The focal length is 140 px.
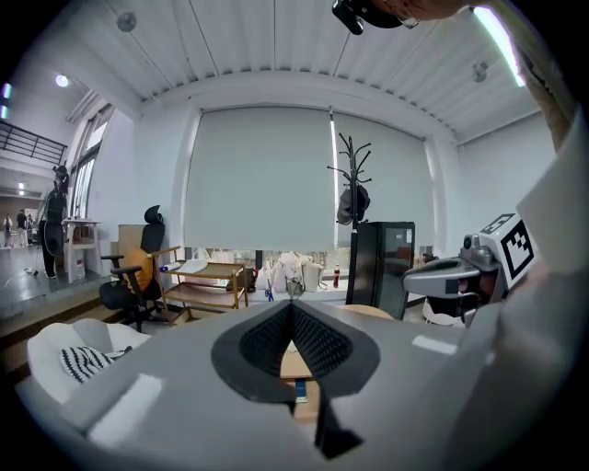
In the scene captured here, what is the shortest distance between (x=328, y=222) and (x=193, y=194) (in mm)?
1610

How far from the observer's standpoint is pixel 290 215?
1.500m

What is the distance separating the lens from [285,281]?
1.273 meters

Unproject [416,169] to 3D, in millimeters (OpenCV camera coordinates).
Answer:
(1934, -973, 1625)

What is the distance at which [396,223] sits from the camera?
93.1cm

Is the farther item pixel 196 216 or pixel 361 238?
pixel 196 216

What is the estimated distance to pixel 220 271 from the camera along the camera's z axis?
0.914m

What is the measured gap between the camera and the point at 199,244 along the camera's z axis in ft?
4.706

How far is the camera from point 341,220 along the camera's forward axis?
111.1cm

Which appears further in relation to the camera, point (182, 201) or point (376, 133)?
point (376, 133)

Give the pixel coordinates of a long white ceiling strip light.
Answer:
[499, 40]

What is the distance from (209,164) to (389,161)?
7.756 feet

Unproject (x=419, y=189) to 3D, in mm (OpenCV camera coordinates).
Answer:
(1931, -656, 1626)

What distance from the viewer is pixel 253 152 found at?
57.71 inches

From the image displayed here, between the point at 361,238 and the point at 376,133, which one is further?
the point at 376,133

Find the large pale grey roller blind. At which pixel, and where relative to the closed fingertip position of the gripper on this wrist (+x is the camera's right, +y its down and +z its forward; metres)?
(262, 179), offset (-0.334, -0.637, 1.366)

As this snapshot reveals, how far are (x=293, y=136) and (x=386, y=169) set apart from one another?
1311 mm

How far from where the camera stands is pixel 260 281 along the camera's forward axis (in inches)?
50.76

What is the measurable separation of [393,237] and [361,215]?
308 millimetres
